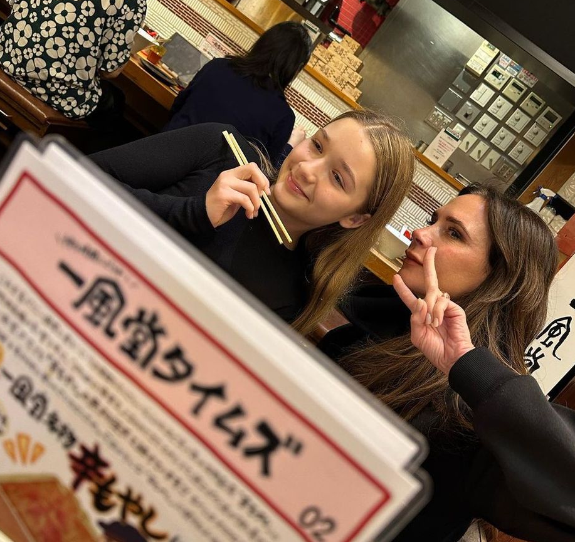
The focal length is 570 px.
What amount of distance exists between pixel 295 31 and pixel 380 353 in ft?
7.71

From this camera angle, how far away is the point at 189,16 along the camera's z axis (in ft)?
14.9

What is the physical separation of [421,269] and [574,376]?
3.25m

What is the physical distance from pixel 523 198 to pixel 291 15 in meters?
2.71

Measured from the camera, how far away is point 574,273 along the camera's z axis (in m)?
3.93

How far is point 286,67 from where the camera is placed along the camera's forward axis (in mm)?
3406

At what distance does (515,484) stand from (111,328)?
100 centimetres

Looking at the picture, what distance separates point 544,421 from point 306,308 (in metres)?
0.94

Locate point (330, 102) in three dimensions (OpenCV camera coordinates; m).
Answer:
(0.35, -1.38, 4.66)

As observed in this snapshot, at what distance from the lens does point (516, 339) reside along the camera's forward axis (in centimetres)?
184

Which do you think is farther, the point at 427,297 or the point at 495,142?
the point at 495,142

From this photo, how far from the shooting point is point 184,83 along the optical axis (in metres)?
4.23

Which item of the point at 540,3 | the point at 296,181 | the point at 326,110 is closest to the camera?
the point at 296,181

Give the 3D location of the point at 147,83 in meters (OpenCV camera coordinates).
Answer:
(-1.00, -1.34, 4.10)

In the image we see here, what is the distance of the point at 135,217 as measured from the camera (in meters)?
0.50

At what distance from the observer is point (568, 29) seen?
321cm

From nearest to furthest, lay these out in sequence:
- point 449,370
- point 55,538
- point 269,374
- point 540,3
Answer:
point 269,374 < point 55,538 < point 449,370 < point 540,3

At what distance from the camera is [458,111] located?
18.9 ft

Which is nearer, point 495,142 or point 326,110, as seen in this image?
point 326,110

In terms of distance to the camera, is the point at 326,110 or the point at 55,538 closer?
the point at 55,538

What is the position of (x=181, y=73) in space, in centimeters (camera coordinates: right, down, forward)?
(-79, -147, 425)

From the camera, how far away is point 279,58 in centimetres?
336

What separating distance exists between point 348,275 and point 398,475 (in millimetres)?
1501
